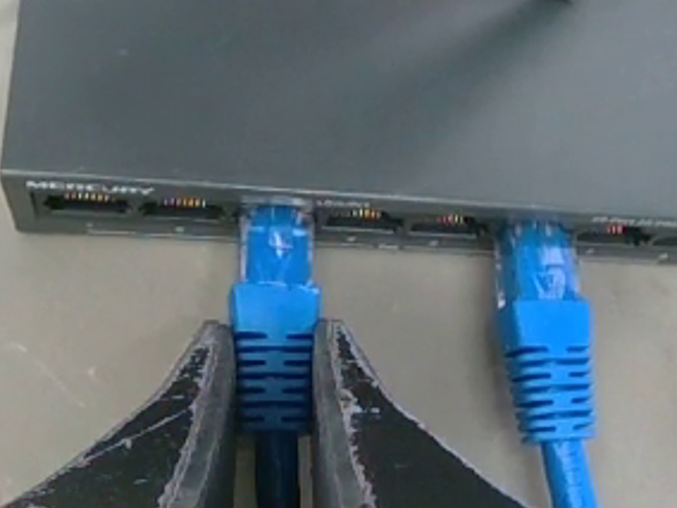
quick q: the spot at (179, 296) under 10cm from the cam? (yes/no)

no

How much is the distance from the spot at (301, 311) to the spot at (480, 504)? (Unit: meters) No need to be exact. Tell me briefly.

A string stretched from the spot at (301, 311) to the spot at (480, 504) would measure 0.06m.

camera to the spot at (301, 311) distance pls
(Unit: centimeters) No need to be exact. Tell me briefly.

In this image, the depth of the spot at (301, 311) is roughly 14cm.

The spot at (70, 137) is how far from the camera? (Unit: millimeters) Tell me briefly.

In this image, the depth of the spot at (70, 137) is roughly 133mm.

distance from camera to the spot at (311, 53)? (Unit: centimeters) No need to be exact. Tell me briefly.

From where the picture was taken, the spot at (311, 53) is about 15cm away.

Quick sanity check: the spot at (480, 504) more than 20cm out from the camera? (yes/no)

no

